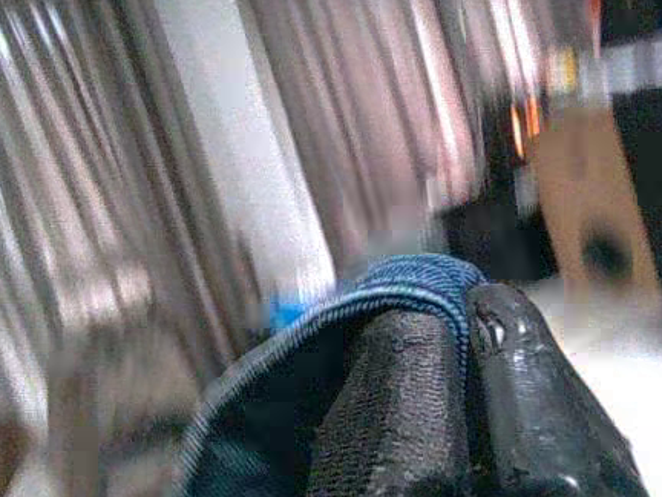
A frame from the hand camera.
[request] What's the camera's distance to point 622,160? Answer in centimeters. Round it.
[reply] 88 cm
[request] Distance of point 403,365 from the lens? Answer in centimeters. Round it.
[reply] 7 cm
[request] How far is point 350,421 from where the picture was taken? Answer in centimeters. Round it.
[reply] 7 cm
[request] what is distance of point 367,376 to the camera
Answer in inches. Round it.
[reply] 3 in
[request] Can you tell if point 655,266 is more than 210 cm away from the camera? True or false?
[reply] false
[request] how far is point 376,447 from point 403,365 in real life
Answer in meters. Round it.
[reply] 0.01 m
